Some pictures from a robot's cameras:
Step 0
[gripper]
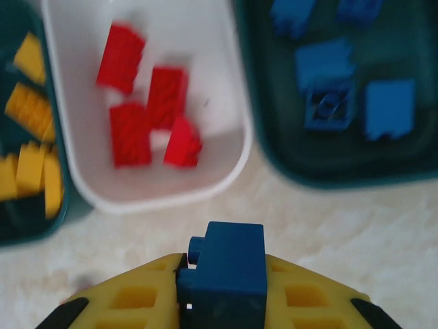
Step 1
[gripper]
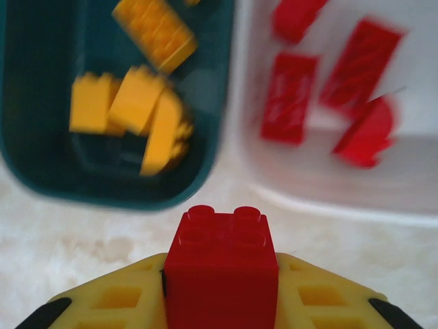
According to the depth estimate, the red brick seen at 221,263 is 2.8 inches from the camera.
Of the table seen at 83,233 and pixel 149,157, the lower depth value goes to pixel 149,157.
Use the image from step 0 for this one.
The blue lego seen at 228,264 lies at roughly 3.0 inches from the camera.
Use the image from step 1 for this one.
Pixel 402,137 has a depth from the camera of 8.0 inches.
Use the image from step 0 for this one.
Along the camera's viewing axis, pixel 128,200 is 9.4 inches out.
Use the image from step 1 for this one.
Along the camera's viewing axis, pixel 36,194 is 7.4 inches out.
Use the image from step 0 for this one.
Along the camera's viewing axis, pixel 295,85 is 9.9 inches out.
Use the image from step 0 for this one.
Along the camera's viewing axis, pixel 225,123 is 10.6 inches out.
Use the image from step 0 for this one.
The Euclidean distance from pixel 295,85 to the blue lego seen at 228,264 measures 8.5 inches.
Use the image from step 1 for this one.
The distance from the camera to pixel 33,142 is 8.3 inches.
